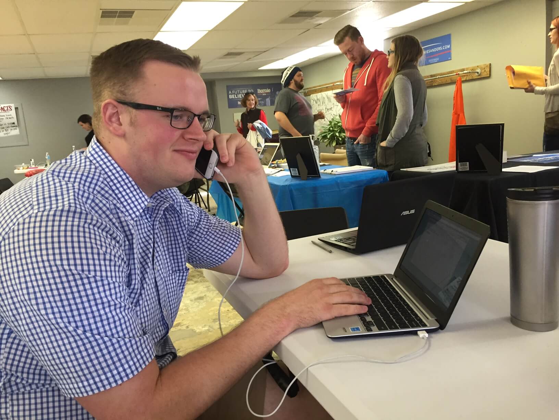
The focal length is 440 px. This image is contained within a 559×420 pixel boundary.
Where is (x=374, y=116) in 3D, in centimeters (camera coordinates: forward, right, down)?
(379, 82, -80)

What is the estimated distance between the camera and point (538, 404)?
60 centimetres

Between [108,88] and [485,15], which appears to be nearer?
[108,88]

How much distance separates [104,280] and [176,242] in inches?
16.8

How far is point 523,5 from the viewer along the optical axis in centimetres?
559

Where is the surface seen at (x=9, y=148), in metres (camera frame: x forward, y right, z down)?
(10.03, -6.16, -1.39)

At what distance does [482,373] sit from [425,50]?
24.8 feet

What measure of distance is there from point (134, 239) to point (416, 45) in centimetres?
305

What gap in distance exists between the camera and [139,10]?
5.00m

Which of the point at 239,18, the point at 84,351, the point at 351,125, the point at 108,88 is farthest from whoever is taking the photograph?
the point at 239,18

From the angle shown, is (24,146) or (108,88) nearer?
(108,88)

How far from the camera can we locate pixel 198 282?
12.1 feet

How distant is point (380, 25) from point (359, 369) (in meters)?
7.29

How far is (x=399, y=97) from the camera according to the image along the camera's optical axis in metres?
3.31

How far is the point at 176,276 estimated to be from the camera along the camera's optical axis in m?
1.17

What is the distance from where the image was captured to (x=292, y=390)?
3.16 feet

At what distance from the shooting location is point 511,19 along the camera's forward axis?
19.0 ft

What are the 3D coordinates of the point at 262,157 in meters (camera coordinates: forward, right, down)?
(4.25, -0.16, -0.51)

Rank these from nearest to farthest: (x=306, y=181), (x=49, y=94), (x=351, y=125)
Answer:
(x=306, y=181)
(x=351, y=125)
(x=49, y=94)

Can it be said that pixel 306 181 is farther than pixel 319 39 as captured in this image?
No

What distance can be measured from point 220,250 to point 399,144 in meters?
2.50

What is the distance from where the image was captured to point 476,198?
2354mm

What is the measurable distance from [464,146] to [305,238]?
4.48ft
